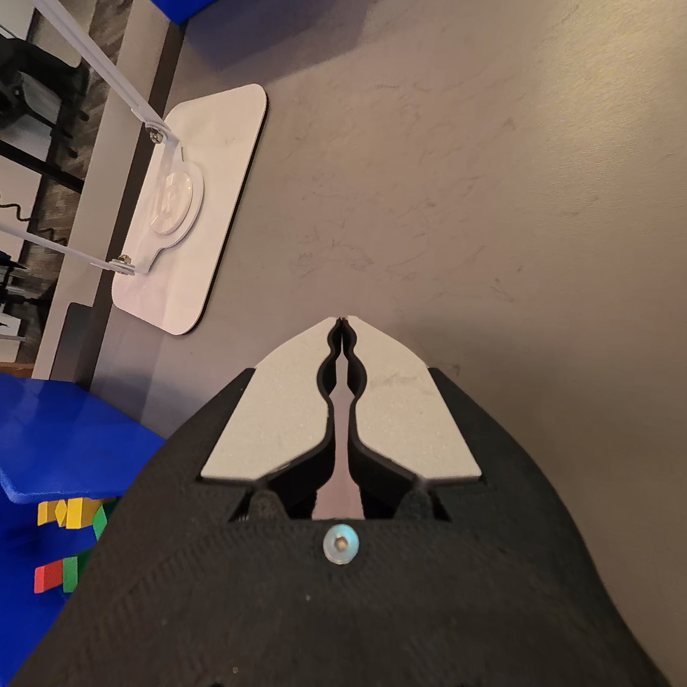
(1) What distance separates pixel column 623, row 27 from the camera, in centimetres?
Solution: roughly 12.7 centimetres
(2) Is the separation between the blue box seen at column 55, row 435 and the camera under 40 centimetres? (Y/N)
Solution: Y
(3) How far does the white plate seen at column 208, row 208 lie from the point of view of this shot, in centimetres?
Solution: roughly 25.4 centimetres
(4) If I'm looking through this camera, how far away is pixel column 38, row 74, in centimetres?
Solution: roughly 279.2 centimetres
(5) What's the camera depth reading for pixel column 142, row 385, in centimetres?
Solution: roughly 27.0 centimetres
